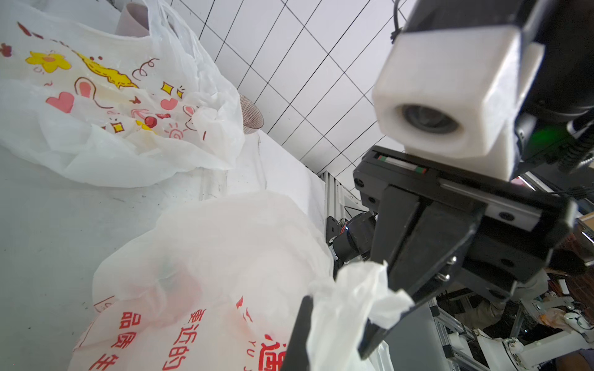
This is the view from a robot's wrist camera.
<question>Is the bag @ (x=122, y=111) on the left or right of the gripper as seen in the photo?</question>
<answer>Left.</answer>
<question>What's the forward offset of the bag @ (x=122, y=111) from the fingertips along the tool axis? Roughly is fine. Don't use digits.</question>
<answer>Two hundred sixty-five millimetres.</answer>
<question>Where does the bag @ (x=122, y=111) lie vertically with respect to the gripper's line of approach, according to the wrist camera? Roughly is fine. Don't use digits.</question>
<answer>Up: forty-one millimetres.</answer>
